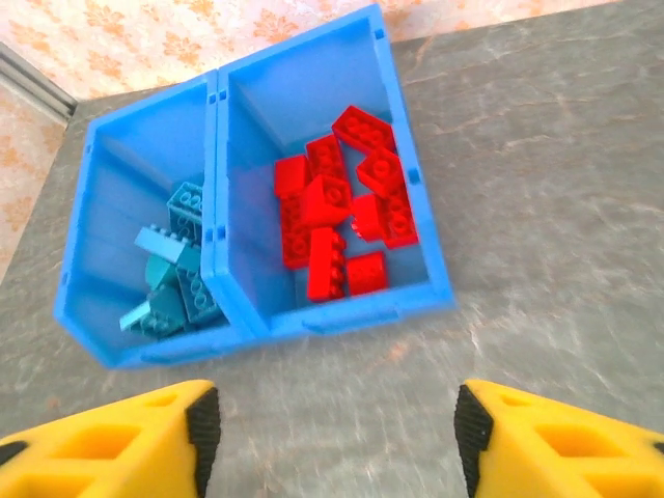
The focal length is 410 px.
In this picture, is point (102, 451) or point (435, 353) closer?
point (102, 451)

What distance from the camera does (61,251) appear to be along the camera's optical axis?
522 mm

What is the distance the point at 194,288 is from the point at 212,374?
83mm

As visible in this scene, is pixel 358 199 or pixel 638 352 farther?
pixel 358 199

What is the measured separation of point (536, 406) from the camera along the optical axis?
7.6 centimetres

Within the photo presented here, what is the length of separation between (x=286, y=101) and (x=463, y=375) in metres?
0.295

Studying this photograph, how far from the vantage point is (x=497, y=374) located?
0.301 m

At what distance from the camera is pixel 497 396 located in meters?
0.080

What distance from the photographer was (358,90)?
395 mm

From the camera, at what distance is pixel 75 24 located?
20.75 inches

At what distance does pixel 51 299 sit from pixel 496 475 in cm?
57.0

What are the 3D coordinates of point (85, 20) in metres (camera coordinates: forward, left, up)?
(0.519, 0.324, 0.291)

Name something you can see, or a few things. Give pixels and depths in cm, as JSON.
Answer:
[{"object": "teal bricks", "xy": [171, 270], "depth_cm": 40.4}, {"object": "red bricks", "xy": [337, 208], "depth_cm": 34.7}, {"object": "bin", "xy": [353, 316], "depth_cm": 30.2}]

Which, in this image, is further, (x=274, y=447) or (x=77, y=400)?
(x=77, y=400)

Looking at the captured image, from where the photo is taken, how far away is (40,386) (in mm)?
449

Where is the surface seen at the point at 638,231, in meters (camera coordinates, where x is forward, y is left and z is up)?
(0.304, -0.229, 0.010)

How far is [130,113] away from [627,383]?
47.1cm

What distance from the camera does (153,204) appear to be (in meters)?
0.454
